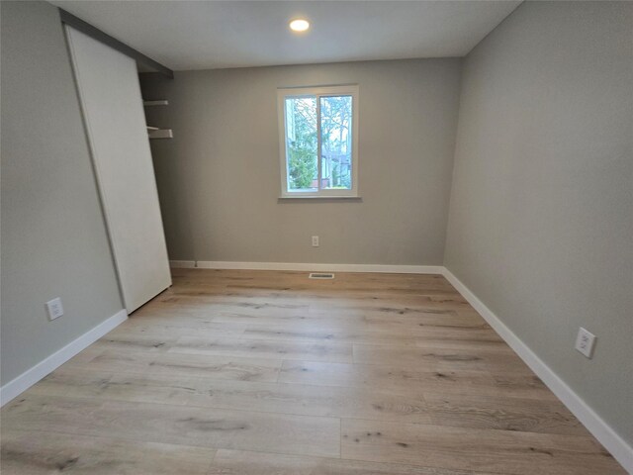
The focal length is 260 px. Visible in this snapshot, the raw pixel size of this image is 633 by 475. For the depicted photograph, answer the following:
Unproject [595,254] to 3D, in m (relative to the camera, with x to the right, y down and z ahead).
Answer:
(1.28, 0.08, 1.18)

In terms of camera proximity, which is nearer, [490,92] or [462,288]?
[490,92]

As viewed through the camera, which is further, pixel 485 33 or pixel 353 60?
pixel 353 60

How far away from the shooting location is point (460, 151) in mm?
2559

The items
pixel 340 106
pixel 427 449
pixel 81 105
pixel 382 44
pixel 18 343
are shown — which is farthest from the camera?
pixel 340 106

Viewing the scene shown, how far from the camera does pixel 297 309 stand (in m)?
2.29

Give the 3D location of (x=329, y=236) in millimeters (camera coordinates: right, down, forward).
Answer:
(158, -18, 3057)

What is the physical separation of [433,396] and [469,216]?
5.43 ft

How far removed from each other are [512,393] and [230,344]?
1726mm

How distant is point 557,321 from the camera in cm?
140

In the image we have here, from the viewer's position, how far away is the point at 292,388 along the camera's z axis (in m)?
1.44

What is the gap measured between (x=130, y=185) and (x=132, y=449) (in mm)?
1915

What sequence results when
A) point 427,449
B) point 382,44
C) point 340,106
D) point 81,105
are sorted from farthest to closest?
1. point 340,106
2. point 382,44
3. point 81,105
4. point 427,449

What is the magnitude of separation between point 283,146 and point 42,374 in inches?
102

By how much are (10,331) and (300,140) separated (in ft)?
8.67

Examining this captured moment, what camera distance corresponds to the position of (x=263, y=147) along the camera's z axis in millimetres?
2867

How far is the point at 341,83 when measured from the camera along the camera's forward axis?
265 centimetres

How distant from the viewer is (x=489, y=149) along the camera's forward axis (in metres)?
2.06

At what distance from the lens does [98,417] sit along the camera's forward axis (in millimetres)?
1298

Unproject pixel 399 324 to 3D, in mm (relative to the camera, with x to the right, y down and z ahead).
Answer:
(651, 682, 2031)

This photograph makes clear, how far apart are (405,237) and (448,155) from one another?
3.15 ft

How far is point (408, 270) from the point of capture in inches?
119
